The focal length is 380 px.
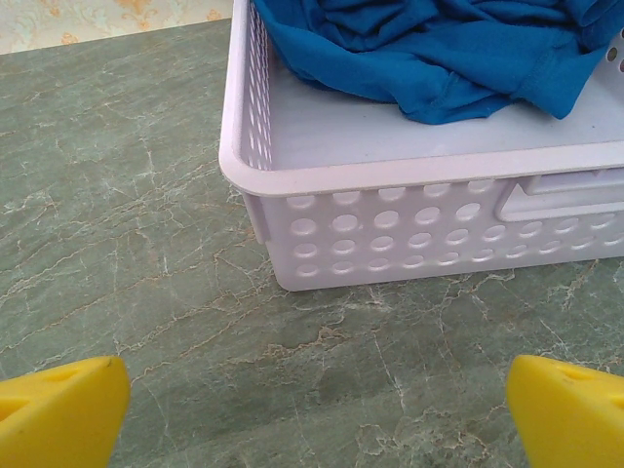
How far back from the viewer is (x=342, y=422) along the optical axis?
14.3 centimetres

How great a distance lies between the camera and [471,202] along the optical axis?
0.422 feet

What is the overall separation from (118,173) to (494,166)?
8.55 inches

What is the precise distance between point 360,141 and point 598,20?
16.9 cm

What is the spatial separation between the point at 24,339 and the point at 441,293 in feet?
0.621

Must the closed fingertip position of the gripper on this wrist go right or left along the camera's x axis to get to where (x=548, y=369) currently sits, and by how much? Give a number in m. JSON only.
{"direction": "right", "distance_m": 0.049}

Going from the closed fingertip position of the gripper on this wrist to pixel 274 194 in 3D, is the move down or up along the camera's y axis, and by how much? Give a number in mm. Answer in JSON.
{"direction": "up", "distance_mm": 45}

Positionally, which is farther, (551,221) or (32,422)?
(551,221)

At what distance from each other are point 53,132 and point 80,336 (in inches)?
6.82

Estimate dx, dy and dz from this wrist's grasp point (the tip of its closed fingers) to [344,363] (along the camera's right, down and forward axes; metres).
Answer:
(0.011, 0.019, 0.063)

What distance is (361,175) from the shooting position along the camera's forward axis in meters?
0.109

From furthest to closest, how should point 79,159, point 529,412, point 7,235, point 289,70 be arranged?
point 289,70 → point 79,159 → point 7,235 → point 529,412

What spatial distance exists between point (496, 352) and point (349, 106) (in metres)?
0.181

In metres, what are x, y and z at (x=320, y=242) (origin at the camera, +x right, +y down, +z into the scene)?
(0.002, 0.004, 0.143)

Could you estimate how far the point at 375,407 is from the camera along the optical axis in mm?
146

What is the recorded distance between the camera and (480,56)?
241 mm

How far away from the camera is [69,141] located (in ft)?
0.849

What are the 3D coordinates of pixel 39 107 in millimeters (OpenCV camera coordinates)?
(-211, -94, 288)

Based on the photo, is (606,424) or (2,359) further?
(2,359)

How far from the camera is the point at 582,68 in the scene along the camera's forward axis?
9.25 inches

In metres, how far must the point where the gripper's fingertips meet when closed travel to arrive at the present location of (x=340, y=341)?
0.071

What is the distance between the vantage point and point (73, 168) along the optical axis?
242 millimetres

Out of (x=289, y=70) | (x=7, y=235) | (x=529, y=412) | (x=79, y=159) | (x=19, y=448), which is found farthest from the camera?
(x=289, y=70)

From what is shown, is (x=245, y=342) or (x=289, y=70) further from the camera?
(x=289, y=70)

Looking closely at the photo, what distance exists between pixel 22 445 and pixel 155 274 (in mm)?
130

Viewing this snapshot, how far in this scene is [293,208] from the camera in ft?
0.398

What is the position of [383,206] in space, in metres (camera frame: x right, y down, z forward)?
(0.022, -0.008, 0.126)
